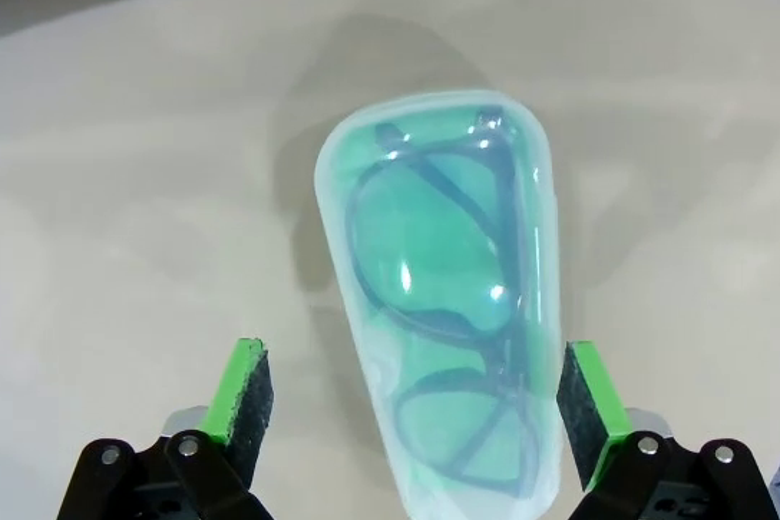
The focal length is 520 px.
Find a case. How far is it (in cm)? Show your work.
Position in the image: (440, 298)
Endpoints: (350, 327), (559, 301)
Apparent span = sqrt((559 - 350)^2 + (327 - 301)^2) = 211 px
True span: about 6.8 cm
Distance from the camera = focal length * true span / apparent span = 520 * 6.8 / 211 = 16.8 cm
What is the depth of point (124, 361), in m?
0.175
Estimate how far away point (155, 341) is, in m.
0.171
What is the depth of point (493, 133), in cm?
14.1
